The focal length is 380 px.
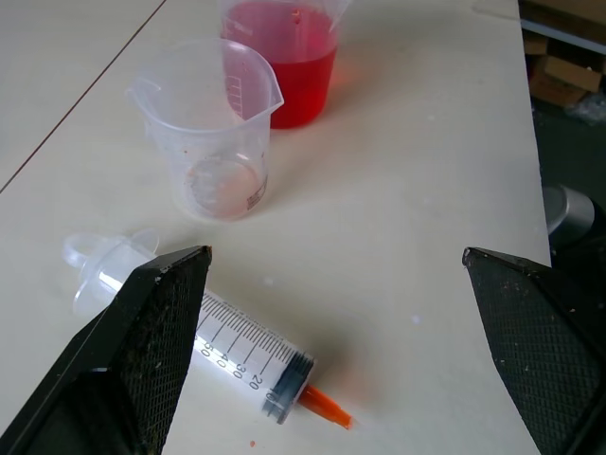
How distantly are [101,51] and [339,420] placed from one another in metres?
0.36

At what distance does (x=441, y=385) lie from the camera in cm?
20.8

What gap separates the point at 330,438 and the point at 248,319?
0.240 feet

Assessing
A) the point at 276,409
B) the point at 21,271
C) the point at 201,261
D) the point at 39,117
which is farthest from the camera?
the point at 39,117

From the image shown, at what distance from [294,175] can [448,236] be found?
0.389 feet

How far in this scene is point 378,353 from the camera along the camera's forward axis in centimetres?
21.4

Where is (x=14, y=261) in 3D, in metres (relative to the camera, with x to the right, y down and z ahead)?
(-0.172, 0.019, 0.224)

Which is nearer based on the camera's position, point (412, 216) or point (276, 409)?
point (276, 409)

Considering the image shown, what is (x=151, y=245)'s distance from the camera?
0.24 metres

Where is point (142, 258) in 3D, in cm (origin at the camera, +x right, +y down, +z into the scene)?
(-9.0, 1.7, 21.3)

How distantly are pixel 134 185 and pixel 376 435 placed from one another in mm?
220

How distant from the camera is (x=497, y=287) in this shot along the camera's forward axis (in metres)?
0.08

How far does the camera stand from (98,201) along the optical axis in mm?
253

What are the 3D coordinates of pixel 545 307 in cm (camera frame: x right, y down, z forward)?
(4.6, 1.5, 6.9)

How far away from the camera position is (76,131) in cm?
28.5

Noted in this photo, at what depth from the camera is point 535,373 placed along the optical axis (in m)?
0.07

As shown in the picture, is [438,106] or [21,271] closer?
[21,271]

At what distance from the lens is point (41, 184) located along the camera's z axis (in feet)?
0.84

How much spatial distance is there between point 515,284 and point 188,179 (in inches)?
7.88

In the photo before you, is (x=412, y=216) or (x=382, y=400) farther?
(x=412, y=216)

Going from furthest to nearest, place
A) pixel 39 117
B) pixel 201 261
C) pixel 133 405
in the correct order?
pixel 39 117, pixel 201 261, pixel 133 405

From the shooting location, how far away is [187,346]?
0.09m

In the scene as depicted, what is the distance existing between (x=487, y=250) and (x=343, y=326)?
13.9cm
